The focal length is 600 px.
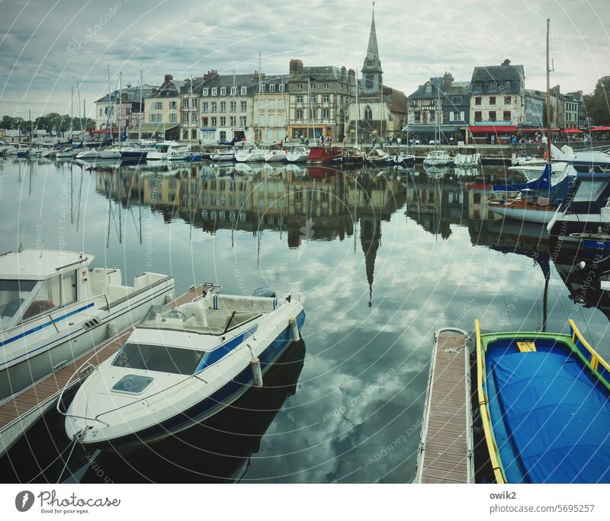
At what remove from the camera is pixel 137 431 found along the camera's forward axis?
7.70 m

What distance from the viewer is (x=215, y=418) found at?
8.89m

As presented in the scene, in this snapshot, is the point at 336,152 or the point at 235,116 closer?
the point at 336,152

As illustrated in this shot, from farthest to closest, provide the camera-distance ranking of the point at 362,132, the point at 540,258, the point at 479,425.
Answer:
the point at 362,132, the point at 540,258, the point at 479,425

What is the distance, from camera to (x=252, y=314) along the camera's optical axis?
1075 cm

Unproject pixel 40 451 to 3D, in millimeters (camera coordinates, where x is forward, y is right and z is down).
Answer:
(8195, -3592, 2589)

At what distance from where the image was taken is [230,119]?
7675cm

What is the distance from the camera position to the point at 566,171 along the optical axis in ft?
90.3

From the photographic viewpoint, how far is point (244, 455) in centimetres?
813

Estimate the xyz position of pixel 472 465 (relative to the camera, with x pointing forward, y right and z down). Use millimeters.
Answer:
(6711, 1858, 2273)

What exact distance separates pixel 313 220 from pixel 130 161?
46105 millimetres

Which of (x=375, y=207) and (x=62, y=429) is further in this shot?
(x=375, y=207)

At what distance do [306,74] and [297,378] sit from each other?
66.5 m

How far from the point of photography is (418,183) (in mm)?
45719

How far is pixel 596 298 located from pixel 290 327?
8357 millimetres

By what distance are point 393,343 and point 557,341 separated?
3.11 meters

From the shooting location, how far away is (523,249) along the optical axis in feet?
70.2

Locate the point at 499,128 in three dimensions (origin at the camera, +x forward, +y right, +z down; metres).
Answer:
(67.50, 21.67, -14.77)

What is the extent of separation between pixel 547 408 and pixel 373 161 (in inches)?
2241

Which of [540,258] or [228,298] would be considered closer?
[228,298]

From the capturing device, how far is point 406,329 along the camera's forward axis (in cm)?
1235

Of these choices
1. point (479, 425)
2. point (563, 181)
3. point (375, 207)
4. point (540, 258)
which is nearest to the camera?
point (479, 425)

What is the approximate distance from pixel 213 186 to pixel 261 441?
35659 millimetres
